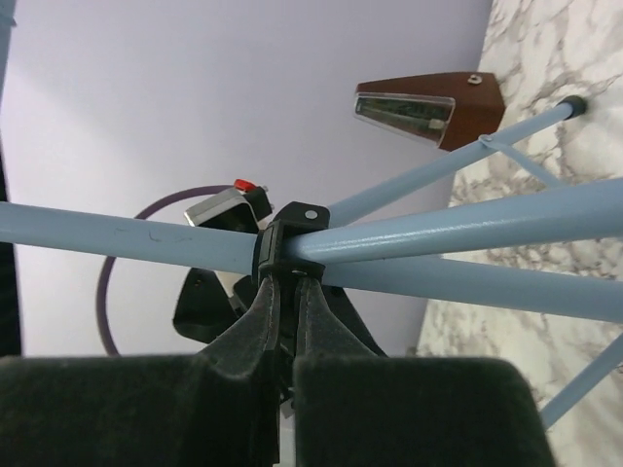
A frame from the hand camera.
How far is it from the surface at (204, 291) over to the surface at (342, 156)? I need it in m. 0.486 metres
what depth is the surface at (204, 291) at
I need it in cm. 31.9 centimetres
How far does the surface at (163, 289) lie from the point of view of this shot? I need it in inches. 31.7 inches
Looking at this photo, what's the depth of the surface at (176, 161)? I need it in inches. 30.2 inches
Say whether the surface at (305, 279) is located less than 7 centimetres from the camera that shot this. no
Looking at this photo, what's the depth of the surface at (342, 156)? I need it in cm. 73.8 centimetres
